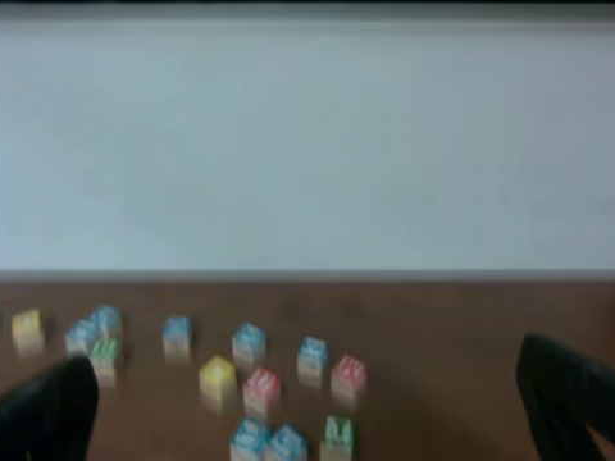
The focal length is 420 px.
### How far do the fingertips need to slide left or right to match up with the block at (251, 436)?
Left: 4.2 cm

### What forward distance along the approach axis separates the fingertips from the yellow cube at (217, 373)?
28.0 cm

### Should the jaws be shifted right to match up with the yellow cube at (217, 373)? Write 1 for yes and 0 for no.
0

### Forward distance along the gripper's pointing direction, fingertips to the block at (251, 436)?
20.6 cm

